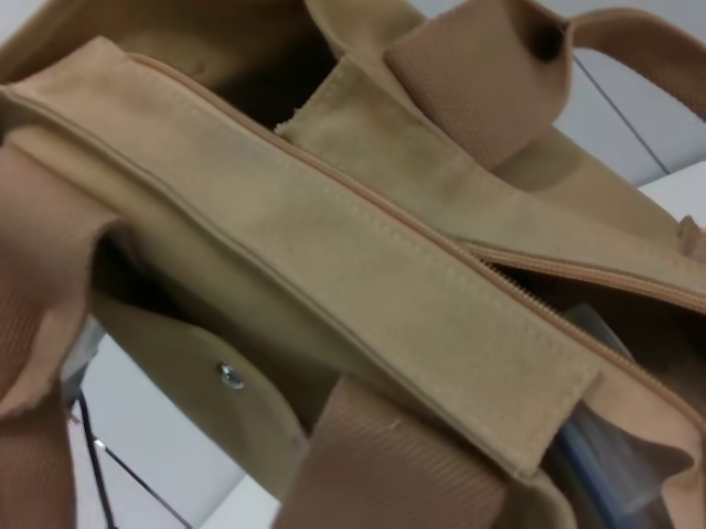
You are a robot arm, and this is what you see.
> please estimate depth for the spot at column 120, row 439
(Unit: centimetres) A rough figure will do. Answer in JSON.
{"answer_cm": 73}
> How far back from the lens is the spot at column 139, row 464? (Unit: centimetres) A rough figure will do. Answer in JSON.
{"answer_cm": 74}
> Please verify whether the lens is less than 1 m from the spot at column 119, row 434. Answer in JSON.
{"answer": true}
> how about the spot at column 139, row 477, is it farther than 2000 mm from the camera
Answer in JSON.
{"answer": false}
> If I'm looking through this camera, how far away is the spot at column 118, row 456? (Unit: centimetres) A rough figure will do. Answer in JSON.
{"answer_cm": 73}
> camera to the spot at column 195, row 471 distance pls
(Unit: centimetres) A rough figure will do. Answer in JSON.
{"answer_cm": 76}
